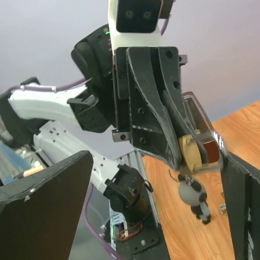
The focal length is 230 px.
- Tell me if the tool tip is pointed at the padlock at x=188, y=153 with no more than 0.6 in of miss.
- no
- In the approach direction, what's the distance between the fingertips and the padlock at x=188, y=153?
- 1.6 cm
